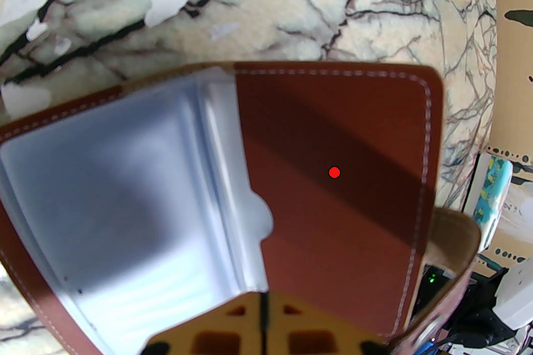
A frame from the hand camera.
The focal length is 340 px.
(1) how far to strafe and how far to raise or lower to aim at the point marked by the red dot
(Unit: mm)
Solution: right: 24 millimeters; up: 34 millimeters
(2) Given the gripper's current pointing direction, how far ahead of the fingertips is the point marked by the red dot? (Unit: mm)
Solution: 13 millimeters
